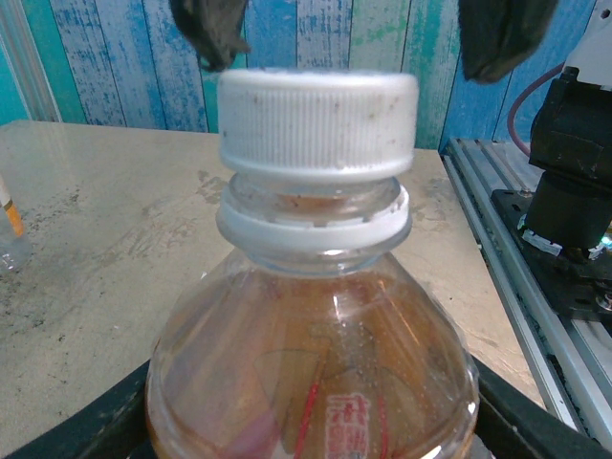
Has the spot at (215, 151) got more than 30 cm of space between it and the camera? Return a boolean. true
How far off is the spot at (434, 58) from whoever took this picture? Close to 55.7 cm.
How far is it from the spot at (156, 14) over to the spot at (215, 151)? Estimated: 25.3 cm.
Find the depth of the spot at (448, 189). Roughly 45.4 cm from the viewpoint.
